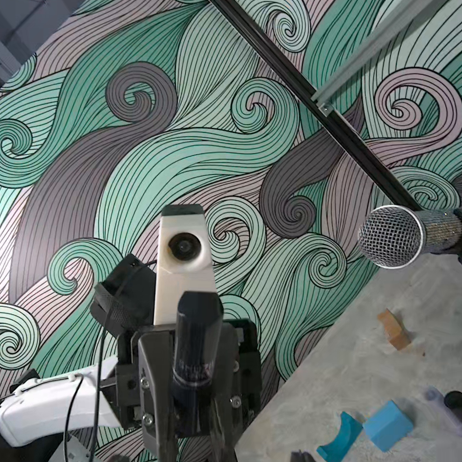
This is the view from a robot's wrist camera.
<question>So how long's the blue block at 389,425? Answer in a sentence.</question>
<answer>It's about 5.5 centimetres long.</answer>
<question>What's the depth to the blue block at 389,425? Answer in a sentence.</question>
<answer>I'd estimate 39.8 centimetres.</answer>
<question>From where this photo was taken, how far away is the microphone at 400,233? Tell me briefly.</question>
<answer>About 25.5 centimetres.</answer>
